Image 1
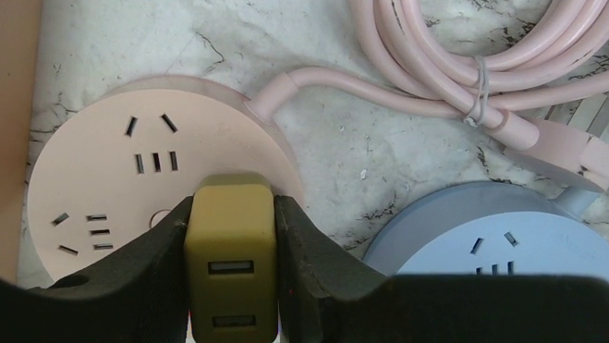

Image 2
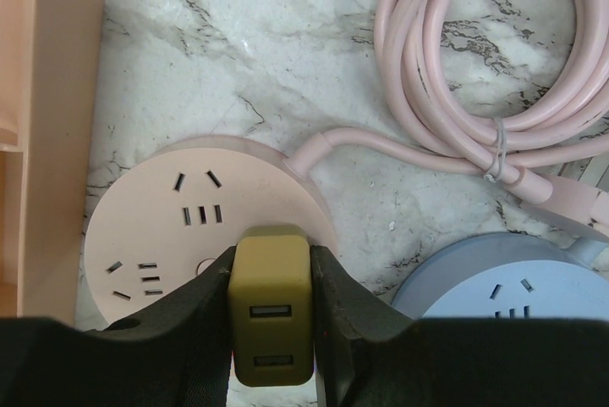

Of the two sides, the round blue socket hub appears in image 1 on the right.
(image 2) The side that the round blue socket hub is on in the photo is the right.
